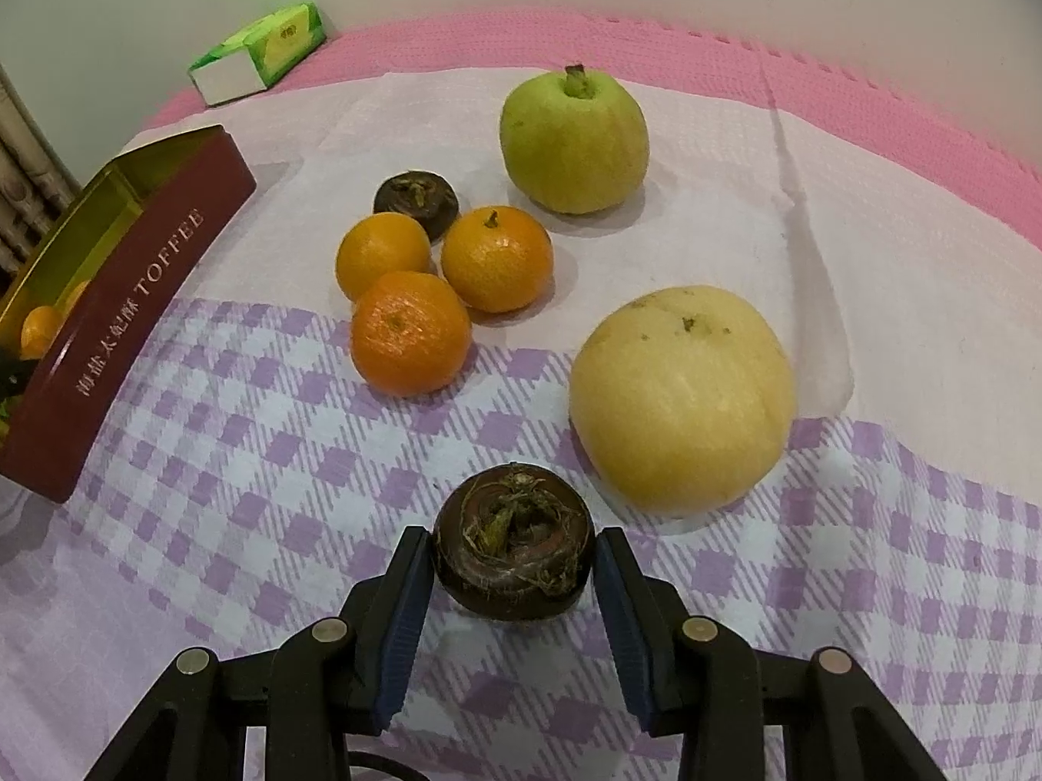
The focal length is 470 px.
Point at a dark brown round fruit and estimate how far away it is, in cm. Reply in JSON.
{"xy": [512, 534], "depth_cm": 11.1}
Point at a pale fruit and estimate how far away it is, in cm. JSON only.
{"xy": [683, 392], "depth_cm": 10.5}
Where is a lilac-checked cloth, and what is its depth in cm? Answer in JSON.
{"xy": [247, 481], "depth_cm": 15.4}
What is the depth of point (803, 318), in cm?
15.9
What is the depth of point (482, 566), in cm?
10.8
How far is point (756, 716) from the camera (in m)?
0.05
